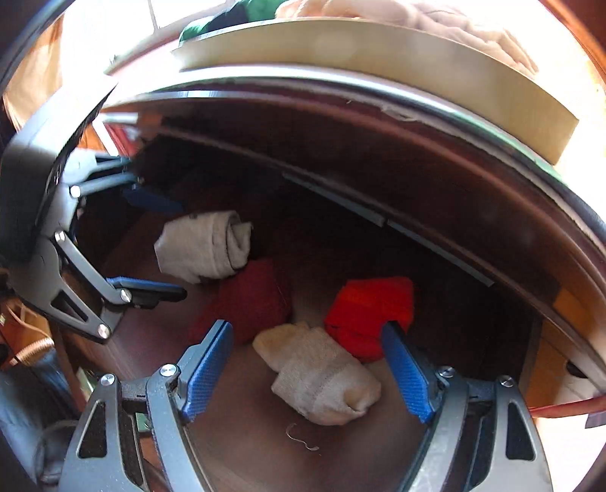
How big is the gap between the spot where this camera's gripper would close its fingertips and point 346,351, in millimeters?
35

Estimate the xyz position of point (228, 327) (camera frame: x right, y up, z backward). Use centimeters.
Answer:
(-4.1, -3.4, -11.5)

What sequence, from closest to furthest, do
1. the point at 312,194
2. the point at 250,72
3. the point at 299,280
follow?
the point at 250,72 → the point at 299,280 → the point at 312,194

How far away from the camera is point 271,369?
159 millimetres

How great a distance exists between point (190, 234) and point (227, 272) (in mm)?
44

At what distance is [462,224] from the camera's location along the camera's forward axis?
0.080 meters

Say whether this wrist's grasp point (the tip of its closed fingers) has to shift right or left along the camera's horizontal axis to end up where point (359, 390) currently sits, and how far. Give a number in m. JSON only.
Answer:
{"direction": "right", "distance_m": 0.031}

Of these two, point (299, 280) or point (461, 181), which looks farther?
point (299, 280)

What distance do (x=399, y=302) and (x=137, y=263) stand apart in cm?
26.0

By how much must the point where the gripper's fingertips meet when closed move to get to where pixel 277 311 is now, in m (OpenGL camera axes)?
(-0.021, 0.001, -0.033)

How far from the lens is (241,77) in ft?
0.284

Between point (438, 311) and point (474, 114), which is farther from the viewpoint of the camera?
point (438, 311)

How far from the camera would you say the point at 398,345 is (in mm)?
98

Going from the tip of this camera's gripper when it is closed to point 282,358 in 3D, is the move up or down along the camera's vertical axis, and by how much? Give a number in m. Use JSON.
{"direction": "down", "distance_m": 0.029}

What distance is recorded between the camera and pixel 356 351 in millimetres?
145

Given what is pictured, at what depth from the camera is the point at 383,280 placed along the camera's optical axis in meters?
0.164

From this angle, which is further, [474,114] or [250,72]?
[250,72]

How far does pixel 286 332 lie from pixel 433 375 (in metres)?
0.108

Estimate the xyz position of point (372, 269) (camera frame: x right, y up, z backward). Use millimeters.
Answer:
(57, -6, -194)

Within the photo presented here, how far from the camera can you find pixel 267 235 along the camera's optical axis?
0.213m

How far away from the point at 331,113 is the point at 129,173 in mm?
173

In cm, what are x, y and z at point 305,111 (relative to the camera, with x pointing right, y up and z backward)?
(0.0, 6.0, -8.0)

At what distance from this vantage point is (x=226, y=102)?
0.314 feet

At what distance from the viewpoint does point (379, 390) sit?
0.128 meters

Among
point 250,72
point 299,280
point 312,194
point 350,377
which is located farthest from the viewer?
point 312,194

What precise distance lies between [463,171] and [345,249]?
0.480 feet
